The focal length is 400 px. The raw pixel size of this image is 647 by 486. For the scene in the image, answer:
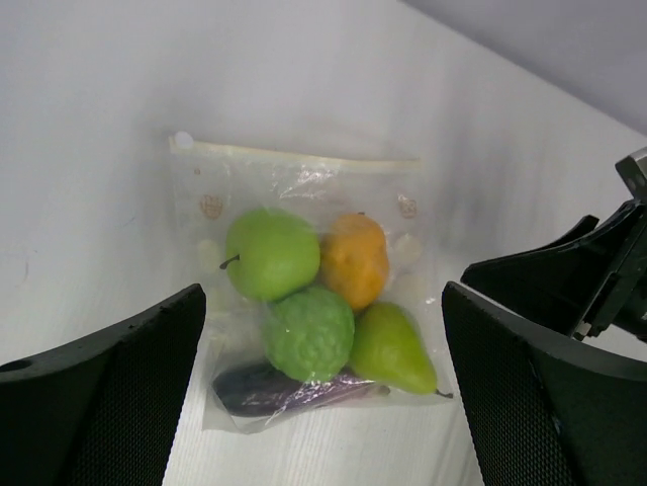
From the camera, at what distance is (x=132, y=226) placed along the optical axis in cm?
34.0

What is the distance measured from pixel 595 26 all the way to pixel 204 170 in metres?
0.439

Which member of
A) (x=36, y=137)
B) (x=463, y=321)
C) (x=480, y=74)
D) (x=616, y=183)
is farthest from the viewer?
(x=616, y=183)

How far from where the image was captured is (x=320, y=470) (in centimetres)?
37.4

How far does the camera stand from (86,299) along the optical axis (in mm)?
323

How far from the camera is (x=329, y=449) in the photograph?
378 millimetres

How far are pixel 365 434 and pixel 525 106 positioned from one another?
0.447 meters

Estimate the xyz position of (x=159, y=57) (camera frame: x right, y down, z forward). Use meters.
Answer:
(-0.154, -0.172, 0.367)

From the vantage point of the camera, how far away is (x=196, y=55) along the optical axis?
0.379 meters

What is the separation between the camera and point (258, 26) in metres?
0.404

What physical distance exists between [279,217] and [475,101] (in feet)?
1.027

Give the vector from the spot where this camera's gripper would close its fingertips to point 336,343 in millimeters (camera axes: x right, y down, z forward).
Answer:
(11, 63, 162)

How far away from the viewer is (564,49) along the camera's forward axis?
1.510 feet

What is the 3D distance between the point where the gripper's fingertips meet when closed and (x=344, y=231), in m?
0.215

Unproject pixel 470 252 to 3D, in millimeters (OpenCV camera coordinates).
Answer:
(171, 13, 458)

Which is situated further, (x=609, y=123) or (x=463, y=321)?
(x=609, y=123)

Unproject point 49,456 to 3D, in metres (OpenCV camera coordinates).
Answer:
(-0.048, 0.037, 0.068)

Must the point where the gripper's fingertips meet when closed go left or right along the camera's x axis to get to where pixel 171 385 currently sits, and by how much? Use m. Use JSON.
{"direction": "left", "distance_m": 0.044}

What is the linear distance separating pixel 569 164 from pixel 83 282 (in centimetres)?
58.6

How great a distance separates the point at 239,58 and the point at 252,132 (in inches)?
3.04

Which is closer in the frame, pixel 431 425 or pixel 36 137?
pixel 36 137

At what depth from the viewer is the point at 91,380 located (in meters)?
0.079

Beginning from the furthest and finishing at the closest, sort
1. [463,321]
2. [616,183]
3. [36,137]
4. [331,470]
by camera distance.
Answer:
[616,183], [331,470], [36,137], [463,321]

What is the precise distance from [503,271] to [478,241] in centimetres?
18.8

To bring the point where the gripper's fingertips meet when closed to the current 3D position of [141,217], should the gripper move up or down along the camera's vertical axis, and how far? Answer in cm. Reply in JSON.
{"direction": "up", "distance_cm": 3.9}

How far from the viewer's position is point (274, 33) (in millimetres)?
409

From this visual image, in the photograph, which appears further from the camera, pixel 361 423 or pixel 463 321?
pixel 361 423
